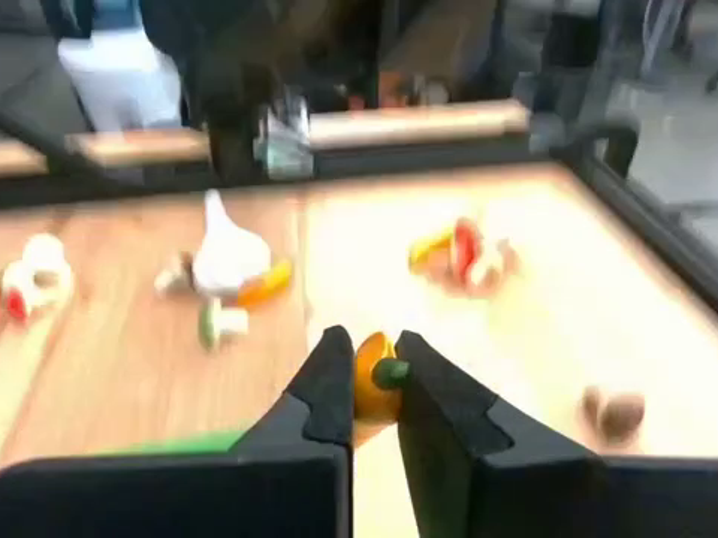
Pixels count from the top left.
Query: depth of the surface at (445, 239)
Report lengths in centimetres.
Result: Close to 43.4 cm.
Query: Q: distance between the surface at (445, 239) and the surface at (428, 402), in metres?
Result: Approximately 0.366 m.
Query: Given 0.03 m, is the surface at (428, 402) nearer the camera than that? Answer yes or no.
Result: no
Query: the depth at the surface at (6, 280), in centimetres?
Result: About 37.5 cm from the camera.
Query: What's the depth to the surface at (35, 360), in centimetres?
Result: Roughly 34.2 cm.
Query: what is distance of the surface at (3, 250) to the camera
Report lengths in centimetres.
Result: Close to 44.9 cm.
